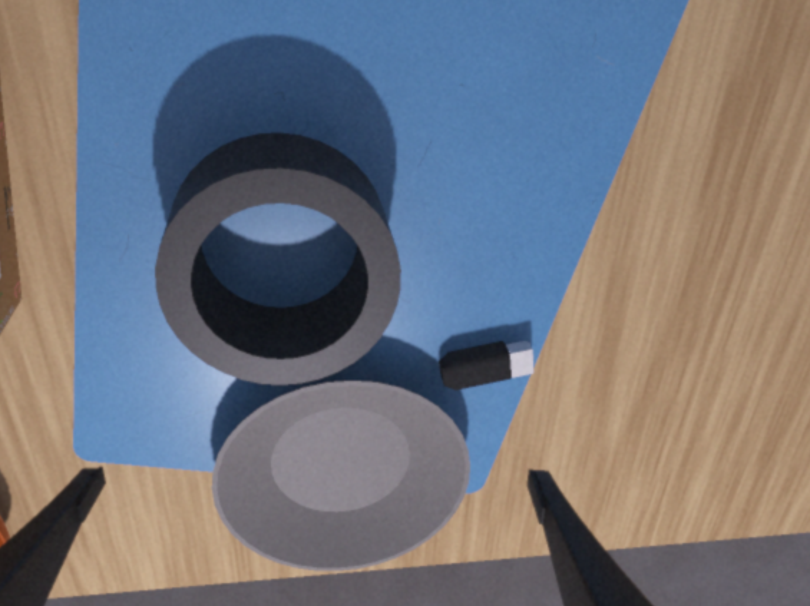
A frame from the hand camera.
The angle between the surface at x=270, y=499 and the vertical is 61°.
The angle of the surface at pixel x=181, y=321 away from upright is 90°.
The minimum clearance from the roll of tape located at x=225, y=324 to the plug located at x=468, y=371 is 0.06 metres.
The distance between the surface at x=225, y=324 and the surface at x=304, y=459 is 0.12 metres.
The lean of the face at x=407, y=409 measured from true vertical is 55°.
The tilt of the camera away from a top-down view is 31°.
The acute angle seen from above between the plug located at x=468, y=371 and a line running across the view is 8°.
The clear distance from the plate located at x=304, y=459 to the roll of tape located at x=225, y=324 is 0.02 metres.
